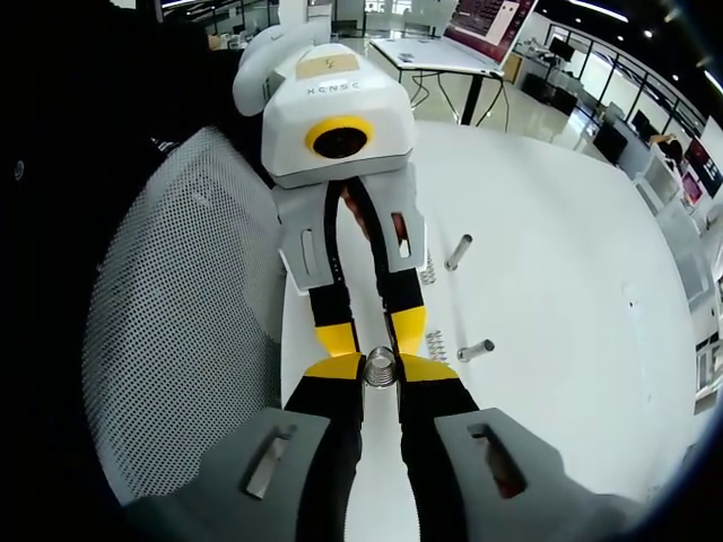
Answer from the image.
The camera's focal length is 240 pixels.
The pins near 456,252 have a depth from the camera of 26.5cm.
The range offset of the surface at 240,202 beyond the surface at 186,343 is 9.0cm.
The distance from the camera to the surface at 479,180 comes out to 40.3cm.
